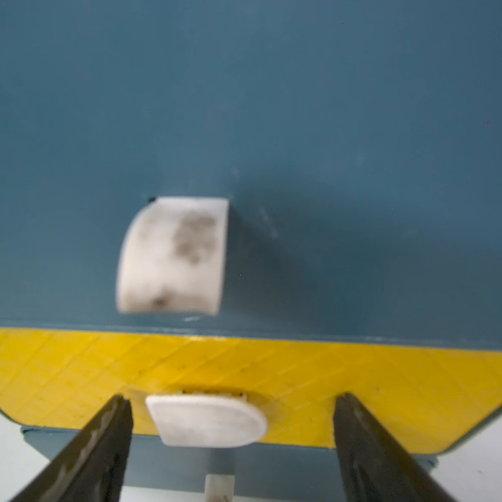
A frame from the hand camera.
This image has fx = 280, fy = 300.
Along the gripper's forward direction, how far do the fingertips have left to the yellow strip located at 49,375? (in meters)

approx. 0.006 meters

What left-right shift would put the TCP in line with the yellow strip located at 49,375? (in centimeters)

left 6.2 centimeters

